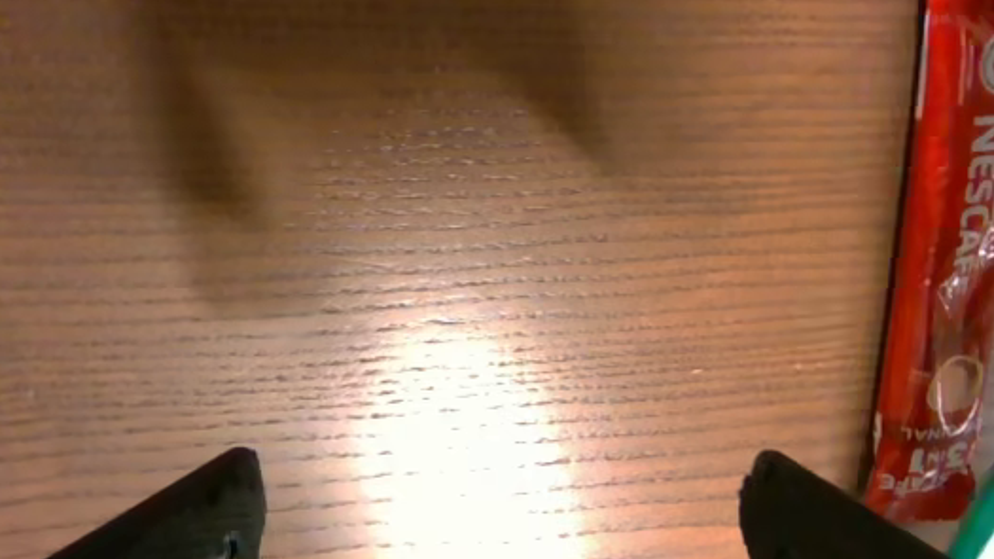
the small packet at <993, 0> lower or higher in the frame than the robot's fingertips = higher
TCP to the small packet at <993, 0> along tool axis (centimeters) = 9
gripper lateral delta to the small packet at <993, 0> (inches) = 5 to the right
